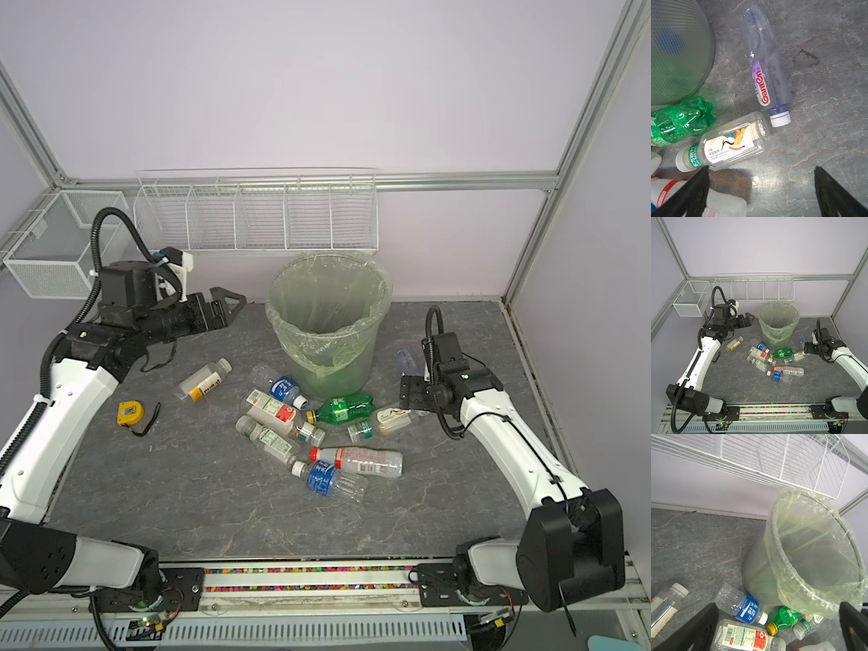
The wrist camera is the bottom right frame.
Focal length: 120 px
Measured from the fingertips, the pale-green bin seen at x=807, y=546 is 0.352 m away.
